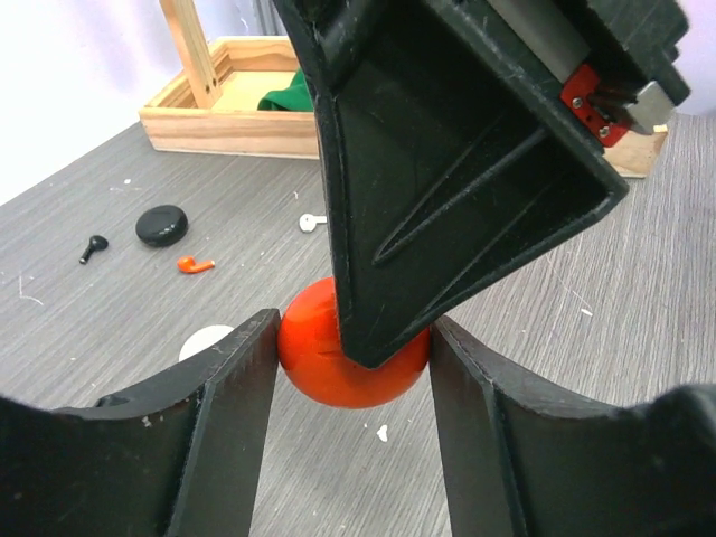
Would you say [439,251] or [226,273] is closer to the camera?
[439,251]

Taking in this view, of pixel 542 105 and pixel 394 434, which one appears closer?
pixel 542 105

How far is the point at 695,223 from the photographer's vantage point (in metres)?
0.393

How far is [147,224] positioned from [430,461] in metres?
0.335

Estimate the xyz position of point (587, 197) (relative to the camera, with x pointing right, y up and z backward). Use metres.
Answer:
(0.047, 0.015, -0.089)

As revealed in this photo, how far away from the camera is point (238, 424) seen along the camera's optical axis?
98mm

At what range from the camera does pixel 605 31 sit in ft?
0.238

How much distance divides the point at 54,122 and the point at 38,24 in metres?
0.109

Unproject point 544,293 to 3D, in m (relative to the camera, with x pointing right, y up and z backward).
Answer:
(0.150, -0.019, -0.353)

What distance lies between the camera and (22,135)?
520 millimetres

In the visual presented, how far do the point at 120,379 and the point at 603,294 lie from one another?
1.252ft

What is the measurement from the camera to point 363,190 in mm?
95

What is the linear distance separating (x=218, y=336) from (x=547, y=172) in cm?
28.3

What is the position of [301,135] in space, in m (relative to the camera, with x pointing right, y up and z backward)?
(-0.064, 0.150, -0.490)

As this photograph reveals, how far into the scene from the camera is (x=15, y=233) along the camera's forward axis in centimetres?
45.8

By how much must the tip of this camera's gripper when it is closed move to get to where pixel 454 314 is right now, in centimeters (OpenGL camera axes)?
(7.8, -1.8, -19.6)

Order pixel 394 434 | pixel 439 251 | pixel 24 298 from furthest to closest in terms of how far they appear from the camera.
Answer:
pixel 24 298, pixel 394 434, pixel 439 251

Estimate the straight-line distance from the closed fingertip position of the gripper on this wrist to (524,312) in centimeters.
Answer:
23.4

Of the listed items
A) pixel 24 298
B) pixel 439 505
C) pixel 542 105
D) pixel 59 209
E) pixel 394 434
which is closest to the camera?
pixel 542 105

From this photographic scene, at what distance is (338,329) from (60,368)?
0.321m

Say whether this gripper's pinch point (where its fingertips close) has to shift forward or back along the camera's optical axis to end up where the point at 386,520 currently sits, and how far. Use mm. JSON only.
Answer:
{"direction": "forward", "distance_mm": 101}

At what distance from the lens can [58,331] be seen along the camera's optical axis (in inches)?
14.31

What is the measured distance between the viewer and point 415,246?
0.104 metres

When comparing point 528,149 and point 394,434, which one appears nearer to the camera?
point 528,149

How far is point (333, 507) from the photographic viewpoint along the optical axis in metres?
0.258

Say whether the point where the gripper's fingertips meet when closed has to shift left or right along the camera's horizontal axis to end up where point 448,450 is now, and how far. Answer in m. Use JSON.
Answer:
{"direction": "right", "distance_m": 0.026}

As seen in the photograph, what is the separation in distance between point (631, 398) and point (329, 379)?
25.0 centimetres
